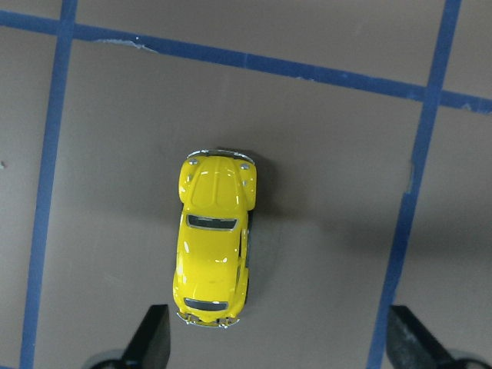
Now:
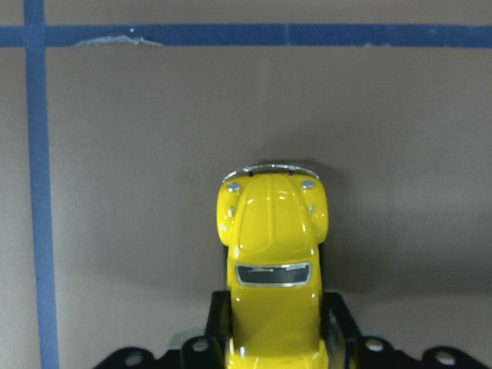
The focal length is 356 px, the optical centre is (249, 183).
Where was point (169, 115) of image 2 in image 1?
[154, 103]
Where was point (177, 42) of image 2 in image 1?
[168, 52]
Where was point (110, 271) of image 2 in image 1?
[93, 209]
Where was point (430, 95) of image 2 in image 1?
[337, 119]
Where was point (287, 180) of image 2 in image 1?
[231, 161]
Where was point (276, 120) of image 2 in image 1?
[229, 118]
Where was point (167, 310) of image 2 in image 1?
[130, 243]
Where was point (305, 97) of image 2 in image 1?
[252, 106]
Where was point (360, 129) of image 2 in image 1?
[287, 134]
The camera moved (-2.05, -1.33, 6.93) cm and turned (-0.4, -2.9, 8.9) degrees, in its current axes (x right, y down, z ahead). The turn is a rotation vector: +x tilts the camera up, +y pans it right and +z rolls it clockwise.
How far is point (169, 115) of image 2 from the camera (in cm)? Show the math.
Same point in image 1: (154, 103)
Lens distortion: small
Corrected for the turn = (154, 103) rotated by (0.4, 2.9, -8.9) degrees = (162, 116)
Disparity in x = 162 − 169 = -7 px, too small to triangulate
Estimated depth ≈ 16.9 cm
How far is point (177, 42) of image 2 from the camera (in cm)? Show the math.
Same point in image 1: (168, 52)
Lens distortion: small
Corrected for the turn = (168, 52) rotated by (0.4, 2.9, -8.9) degrees = (167, 63)
Disparity in y = 63 − 42 = 21 px
Pixels from centre = 63 − 183 = -120 px
Depth = (focal length × move down − pixels from centre × move ahead) ÷ disparity = (356 × (-1.33) − (-120) × 6.93) ÷ 21 = (-473.48 − (-831.6)) ÷ 21 = 358.12 ÷ 21 = 17.1 cm
